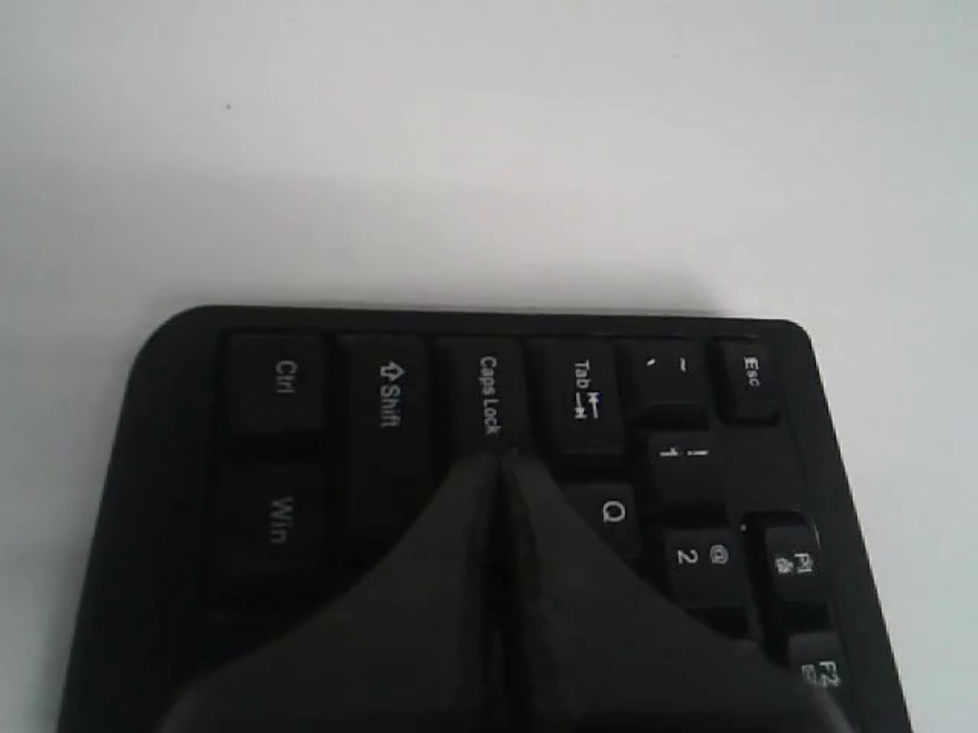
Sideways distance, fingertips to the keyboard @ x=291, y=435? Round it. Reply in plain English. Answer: Measured left/right from the fingertips, the keyboard @ x=291, y=435 sits 4 centimeters to the left.
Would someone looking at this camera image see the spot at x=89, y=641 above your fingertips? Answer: No.
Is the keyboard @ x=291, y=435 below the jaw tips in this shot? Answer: No.
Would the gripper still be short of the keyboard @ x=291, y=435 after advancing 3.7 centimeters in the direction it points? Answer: No.
